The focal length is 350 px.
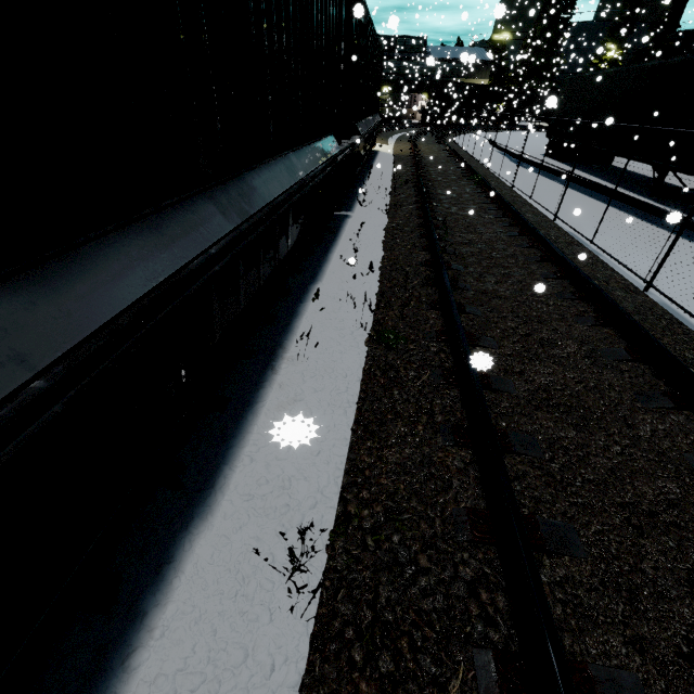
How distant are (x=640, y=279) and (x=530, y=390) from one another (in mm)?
4250

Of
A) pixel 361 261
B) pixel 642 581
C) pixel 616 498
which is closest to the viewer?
pixel 642 581

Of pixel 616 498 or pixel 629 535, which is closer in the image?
pixel 629 535

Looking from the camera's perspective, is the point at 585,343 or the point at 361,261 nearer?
the point at 585,343

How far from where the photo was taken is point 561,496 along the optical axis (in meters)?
2.43

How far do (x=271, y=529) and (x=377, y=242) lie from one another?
18.8ft

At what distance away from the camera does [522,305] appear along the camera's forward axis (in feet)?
15.6

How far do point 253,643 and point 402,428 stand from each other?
169 cm

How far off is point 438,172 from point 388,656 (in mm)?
14845

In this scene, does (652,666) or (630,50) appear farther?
(630,50)

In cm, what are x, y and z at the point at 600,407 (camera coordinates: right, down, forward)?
(232, 55, 318)

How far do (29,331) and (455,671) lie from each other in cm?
226

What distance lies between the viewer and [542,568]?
2.03 metres

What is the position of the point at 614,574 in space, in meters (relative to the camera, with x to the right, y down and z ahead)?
(1.57, 1.33, 2.03)

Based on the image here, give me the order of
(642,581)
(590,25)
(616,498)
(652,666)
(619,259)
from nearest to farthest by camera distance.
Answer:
1. (652,666)
2. (642,581)
3. (616,498)
4. (619,259)
5. (590,25)

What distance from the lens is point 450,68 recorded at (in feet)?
168

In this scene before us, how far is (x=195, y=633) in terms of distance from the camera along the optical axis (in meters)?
1.72

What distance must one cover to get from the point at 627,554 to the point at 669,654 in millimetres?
480

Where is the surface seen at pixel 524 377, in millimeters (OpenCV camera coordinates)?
(1776, 310, 3477)

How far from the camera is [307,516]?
2279 millimetres

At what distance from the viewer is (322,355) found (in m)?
3.65

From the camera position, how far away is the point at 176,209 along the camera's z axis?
1.85 metres

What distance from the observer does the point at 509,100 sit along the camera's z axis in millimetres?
46219
